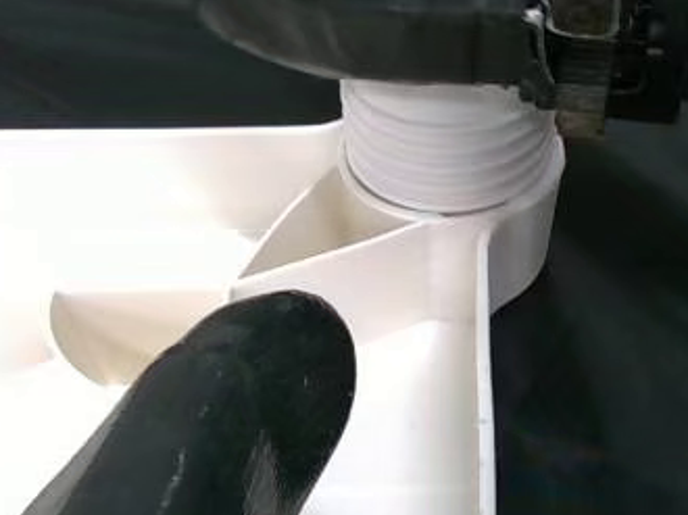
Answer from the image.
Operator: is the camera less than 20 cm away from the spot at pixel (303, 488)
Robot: Yes.
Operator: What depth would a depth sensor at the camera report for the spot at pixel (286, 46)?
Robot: Close to 16.1 cm.
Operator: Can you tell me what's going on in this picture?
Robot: A close-up shows dark gripper fingers at a white ribbed cylinder set into the corner of a white molded piece, against a dark background.
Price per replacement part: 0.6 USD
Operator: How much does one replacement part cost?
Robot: One replacement part costs 0.6 USD.
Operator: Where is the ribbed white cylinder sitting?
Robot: In the round corner socket
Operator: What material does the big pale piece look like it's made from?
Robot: It looks like it's made of molded plastic.
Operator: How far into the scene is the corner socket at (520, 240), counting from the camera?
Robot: Depth: 20.2 cm.
